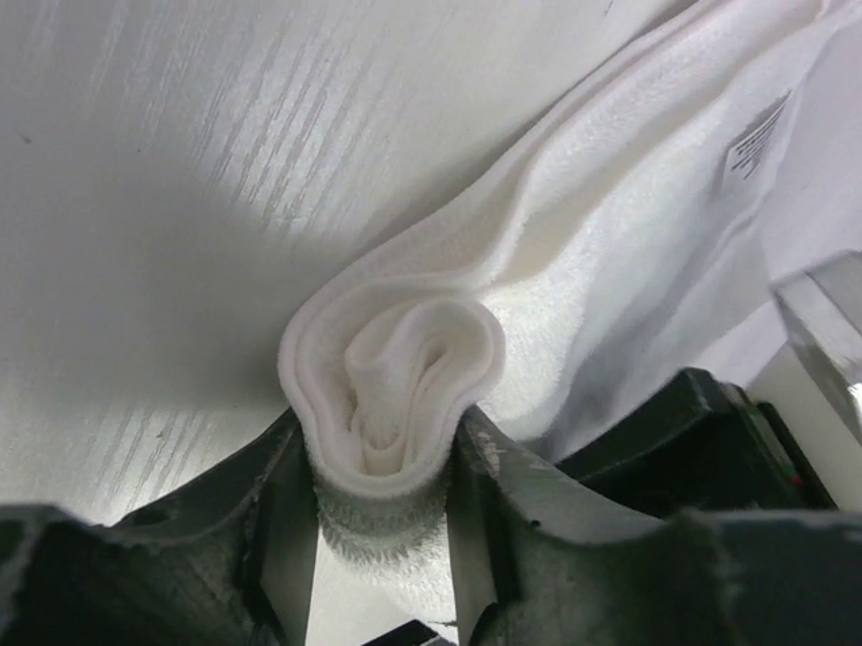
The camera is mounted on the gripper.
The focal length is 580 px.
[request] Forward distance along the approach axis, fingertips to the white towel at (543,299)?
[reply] 0.024 meters
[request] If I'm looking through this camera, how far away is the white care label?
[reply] 0.219 meters
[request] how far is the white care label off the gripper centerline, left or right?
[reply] 0.138 meters to the right
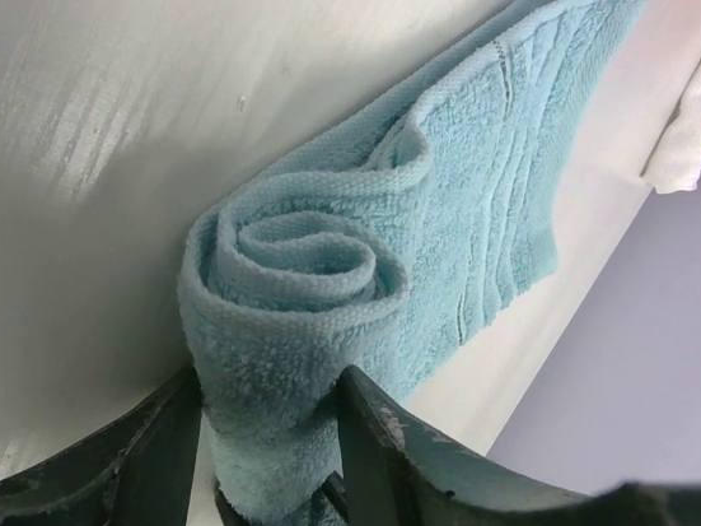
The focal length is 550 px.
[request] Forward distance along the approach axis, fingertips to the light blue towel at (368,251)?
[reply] 0.012 meters
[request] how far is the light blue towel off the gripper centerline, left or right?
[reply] 0.025 meters to the right
